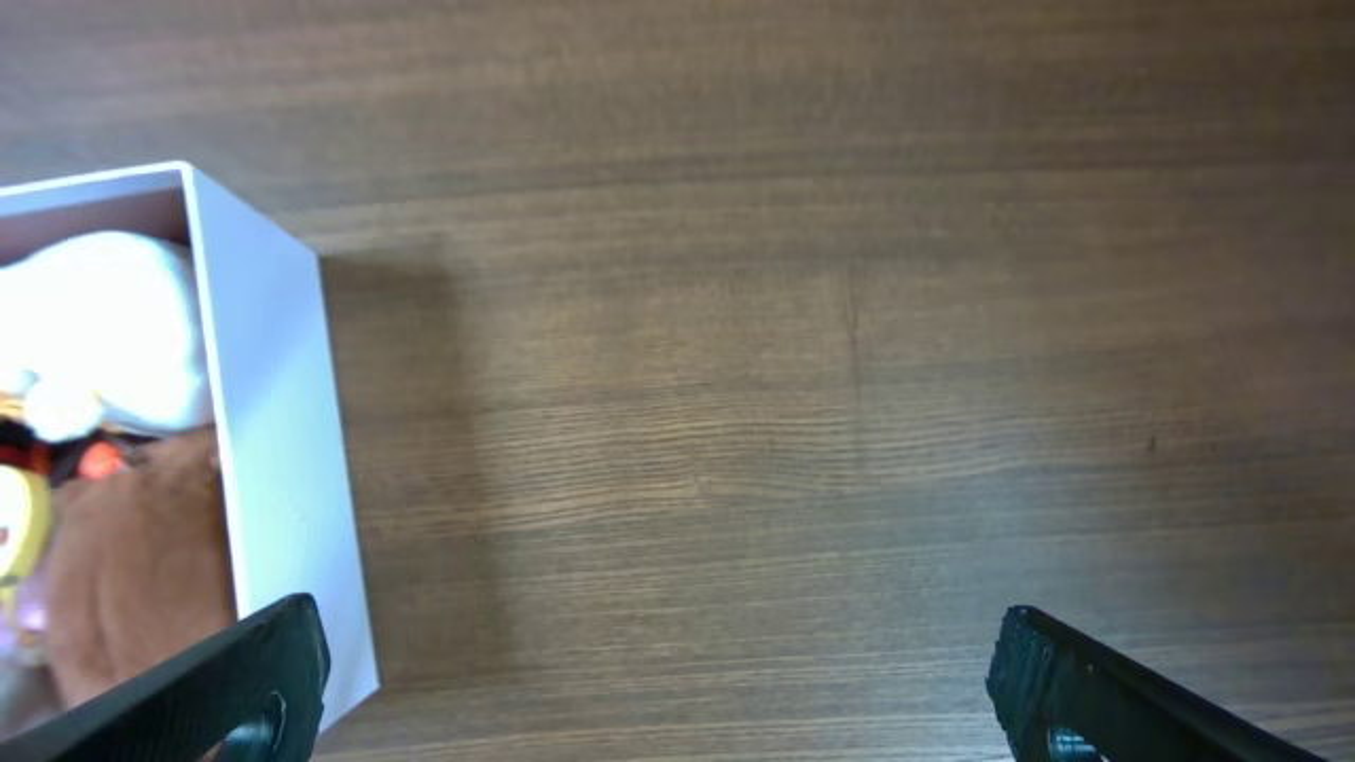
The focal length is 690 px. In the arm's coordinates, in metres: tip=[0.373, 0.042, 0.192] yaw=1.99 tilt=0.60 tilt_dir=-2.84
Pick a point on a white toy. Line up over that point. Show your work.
White toy: pixel (100, 320)
Where the gripper would land: (637, 537)
Error right in the picture: about -0.179 m
Error up in the picture: about 0.074 m
Picture right, in the arm's axes = (cos(yaw), sin(yaw)) = (cos(1.99), sin(1.99)) = (-0.407, 0.913)
Picture up, in the arm's axes = (-sin(yaw), cos(yaw)) = (-0.913, -0.407)
Move = error right * picture right + error up * picture up = -0.179 * (-0.407, 0.913) + 0.074 * (-0.913, -0.407) = (0.005, -0.194) m
Goal = tip + move = (0.373, 0.042) + (0.005, -0.194) = (0.378, -0.152) m
Length of the move = sqrt(0.005^2 + (-0.194)^2) = 0.194 m
Lined up to begin with (within 0.02 m)? 0.194 >= 0.02, so no
